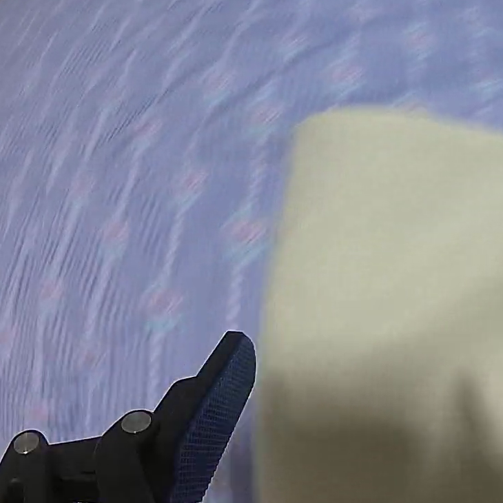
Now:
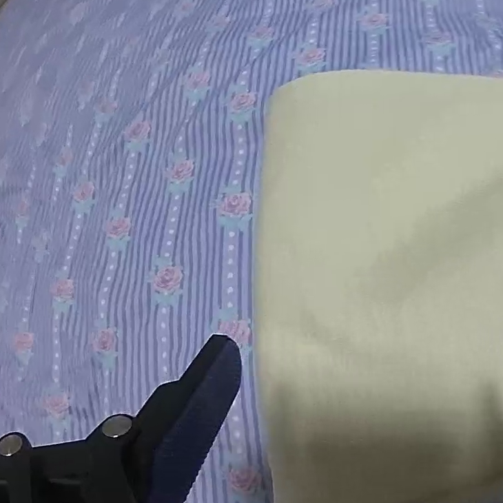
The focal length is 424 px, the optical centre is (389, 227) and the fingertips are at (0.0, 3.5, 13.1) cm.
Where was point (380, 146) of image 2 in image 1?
[415, 202]
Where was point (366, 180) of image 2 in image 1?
[396, 239]
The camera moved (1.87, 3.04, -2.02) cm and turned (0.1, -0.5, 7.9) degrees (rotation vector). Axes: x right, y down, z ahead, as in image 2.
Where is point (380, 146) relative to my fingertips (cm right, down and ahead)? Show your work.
Match in image 1: (415, 202)
Lens distortion: small
Without the rotation = (415, 202) rotated by (-0.1, 0.5, -7.9) degrees = (415, 199)
Parallax in y = 199 - 146 = 53 px
Pixels from centre = 199 - 227 = -28 px
Depth = (focal length · move down - pixels from centre · move ahead) / parallax = (424 · 3.04 - (-28) · (-2.02)) / 53 = (1288.96 - 56.56) / 53 = 1232.4 / 53 = 23.3 cm
Right of the camera = (x - centre x) · depth / focal length = (380 - 389) · 23.3 / 424 = -0.5 cm
Down from the camera = (y - centre y) · depth / focal length = (146 - 227) · 23.3 / 424 = -4.5 cm
From the fingertips = (right, down, depth) - fingertips = (-0.5, -4.5, 23.3) - (0.0, 3.5, 13.1) = (-0.5, -8.0, 10.2) cm
Between the fingers? no
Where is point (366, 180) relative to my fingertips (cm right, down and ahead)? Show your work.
Match in image 1: (396, 239)
Lens distortion: small
Without the rotation = (396, 239) rotated by (-0.1, 0.5, -7.9) degrees = (401, 238)
Parallax in y = 238 - 180 = 58 px
Pixels from centre = 238 - 227 = 11 px
Depth = (focal length · move down - pixels from centre · move ahead) / parallax = (424 · 3.04 - 11 · (-2.02)) / 58 = (1288.96 - (-22.22)) / 58 = 1311.18 / 58 = 22.6 cm
Right of the camera = (x - centre x) · depth / focal length = (366 - 389) · 22.6 / 424 = -1.2 cm
Down from the camera = (y - centre y) · depth / focal length = (180 - 227) · 22.6 / 424 = -2.5 cm
From the fingertips = (right, down, depth) - fingertips = (-1.2, -2.5, 22.6) - (0.0, 3.5, 13.1) = (-1.2, -6.0, 9.5) cm
Between the fingers? no
